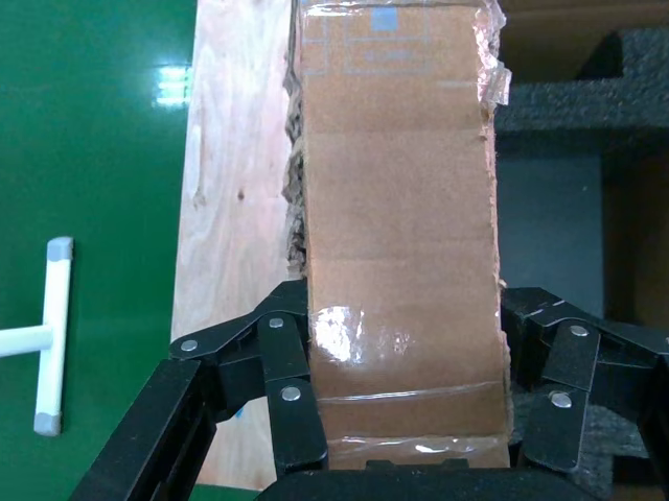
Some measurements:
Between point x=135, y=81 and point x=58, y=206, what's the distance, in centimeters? I'd say 16.0 cm.
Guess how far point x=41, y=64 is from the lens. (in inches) It's 20.0 in away.
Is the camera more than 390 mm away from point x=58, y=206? yes
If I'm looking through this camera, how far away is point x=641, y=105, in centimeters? Roughly 34.0 cm from the viewpoint.
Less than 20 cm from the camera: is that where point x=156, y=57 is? no
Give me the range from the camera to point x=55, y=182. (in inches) Somewhere near 20.1 in.
